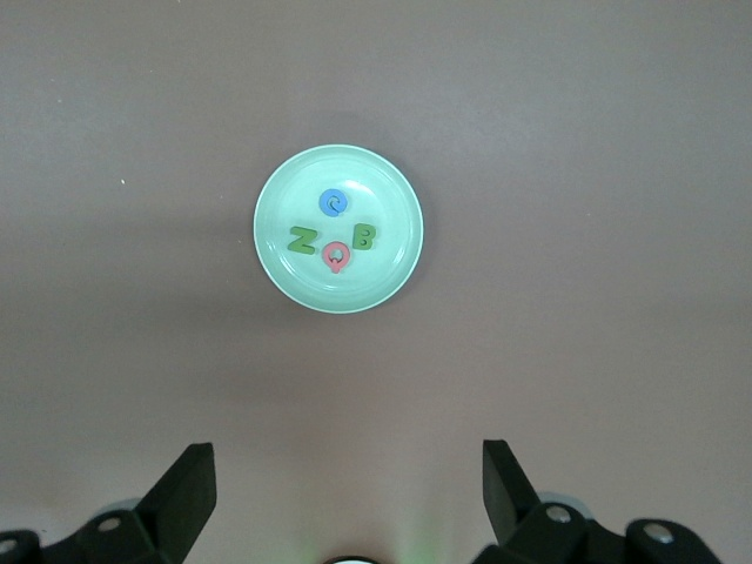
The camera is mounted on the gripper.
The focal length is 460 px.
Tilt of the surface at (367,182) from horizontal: 6 degrees
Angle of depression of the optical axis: 76 degrees
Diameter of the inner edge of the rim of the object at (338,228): 187 mm
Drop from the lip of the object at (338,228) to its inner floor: 19 mm
